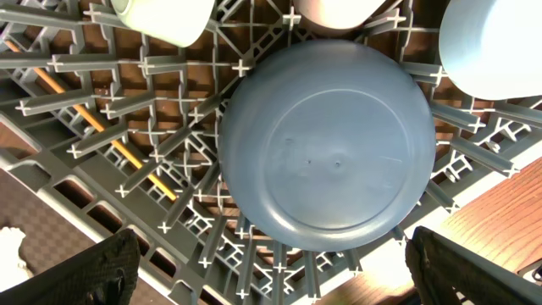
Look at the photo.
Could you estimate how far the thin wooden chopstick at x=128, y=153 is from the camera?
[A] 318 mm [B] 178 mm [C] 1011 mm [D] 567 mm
A
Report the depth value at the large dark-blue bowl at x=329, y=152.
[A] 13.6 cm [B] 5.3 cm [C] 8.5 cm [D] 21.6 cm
D
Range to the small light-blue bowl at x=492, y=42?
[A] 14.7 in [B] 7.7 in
B
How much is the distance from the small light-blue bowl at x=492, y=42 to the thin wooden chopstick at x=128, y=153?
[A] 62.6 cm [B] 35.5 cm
B
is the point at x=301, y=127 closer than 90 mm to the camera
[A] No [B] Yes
A
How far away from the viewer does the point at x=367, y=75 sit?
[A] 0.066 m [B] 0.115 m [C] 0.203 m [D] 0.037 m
C
